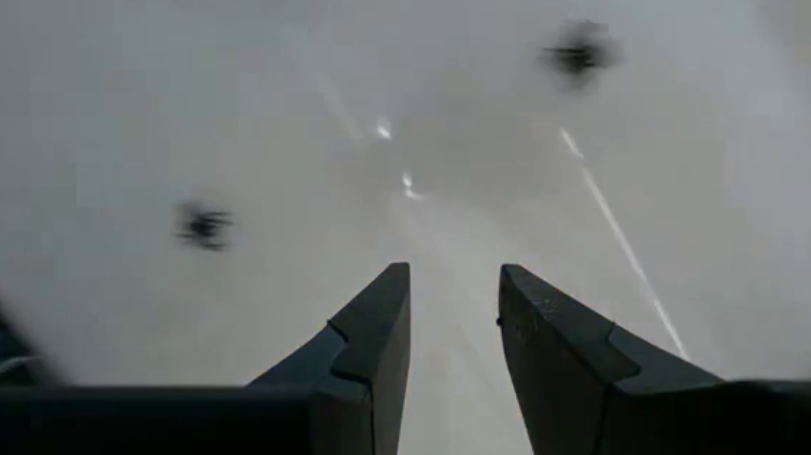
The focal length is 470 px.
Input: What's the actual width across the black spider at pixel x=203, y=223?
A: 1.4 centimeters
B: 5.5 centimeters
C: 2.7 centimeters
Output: C
